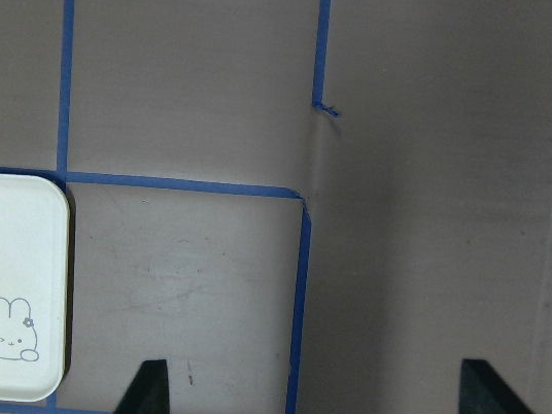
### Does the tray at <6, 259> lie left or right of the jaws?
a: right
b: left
b: left

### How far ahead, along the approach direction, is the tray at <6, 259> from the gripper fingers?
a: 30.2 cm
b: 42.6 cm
a: 30.2 cm

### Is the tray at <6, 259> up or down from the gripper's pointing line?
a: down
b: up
a: down

